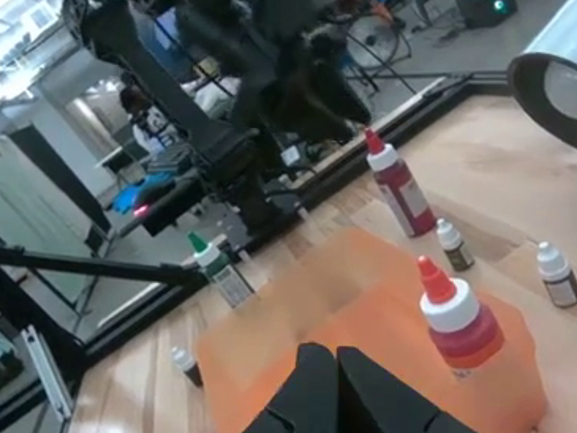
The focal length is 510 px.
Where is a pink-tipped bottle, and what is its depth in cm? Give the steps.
Position in the image: (394, 177)
Opposite edges: (367, 128), (424, 232)
Size in pixels = sqrt((424 - 367)**2 + (232 - 128)**2) = 119 px
True size ~ 12.0 cm
Depth = focal length * true size / size in pixels = 510 * 12.0 / 119 = 51.4 cm
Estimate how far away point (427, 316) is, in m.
0.268
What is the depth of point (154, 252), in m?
1.238
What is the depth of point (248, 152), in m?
0.721
